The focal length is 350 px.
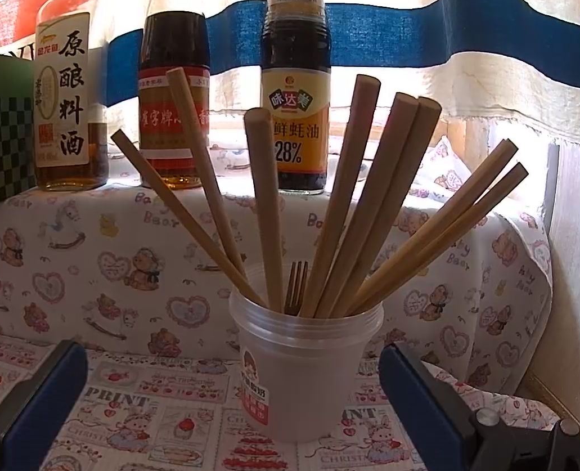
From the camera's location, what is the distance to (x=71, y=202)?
0.764 ft

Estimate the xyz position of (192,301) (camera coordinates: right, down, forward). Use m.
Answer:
(-0.080, 0.055, 0.272)

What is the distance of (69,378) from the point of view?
81 mm

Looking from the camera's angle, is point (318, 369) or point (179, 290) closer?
point (318, 369)

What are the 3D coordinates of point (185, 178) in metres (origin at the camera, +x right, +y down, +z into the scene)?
(-0.085, -0.048, 0.274)

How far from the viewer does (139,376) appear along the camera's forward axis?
0.25 meters

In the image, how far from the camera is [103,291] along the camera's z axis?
257 millimetres

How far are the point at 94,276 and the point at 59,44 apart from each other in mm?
209

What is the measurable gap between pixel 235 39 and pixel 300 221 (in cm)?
17.4

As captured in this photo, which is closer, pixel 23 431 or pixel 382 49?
pixel 23 431

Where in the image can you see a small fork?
[296, 288]

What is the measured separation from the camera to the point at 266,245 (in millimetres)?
146

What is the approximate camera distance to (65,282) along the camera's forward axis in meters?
0.25

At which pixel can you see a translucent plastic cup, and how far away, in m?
(305, 370), 0.183 m

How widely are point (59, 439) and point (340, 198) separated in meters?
0.23

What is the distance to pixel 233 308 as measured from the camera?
0.654 feet

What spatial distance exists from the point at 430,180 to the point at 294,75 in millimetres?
200

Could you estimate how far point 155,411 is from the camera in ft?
0.71
